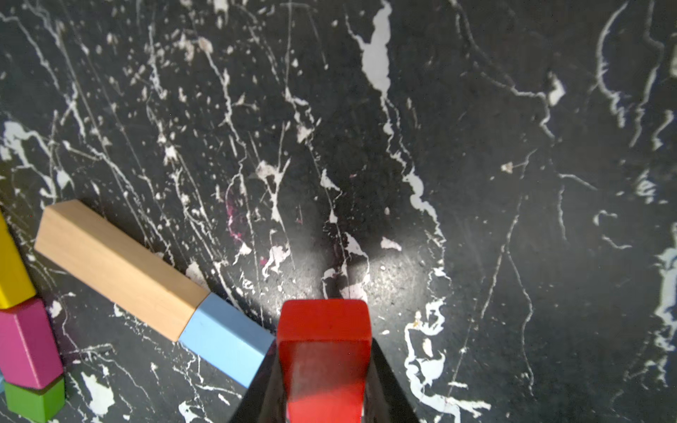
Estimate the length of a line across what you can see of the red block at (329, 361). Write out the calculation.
Actual size ≈ 2.8 cm
Endpoints: (279, 361), (369, 361)
Size in pixels = 369 − 279 = 90 px
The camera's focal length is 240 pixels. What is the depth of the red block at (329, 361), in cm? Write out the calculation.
Depth = focal length × actual size / size in pixels = 240 × 2.8 / 90 = 7.5 cm
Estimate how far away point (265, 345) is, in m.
0.138
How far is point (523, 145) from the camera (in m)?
0.101
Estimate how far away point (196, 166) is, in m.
0.120
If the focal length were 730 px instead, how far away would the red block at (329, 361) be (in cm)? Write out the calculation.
Depth = focal length × actual size / size in pixels = 730 × 2.8 / 90 = 22.7 cm
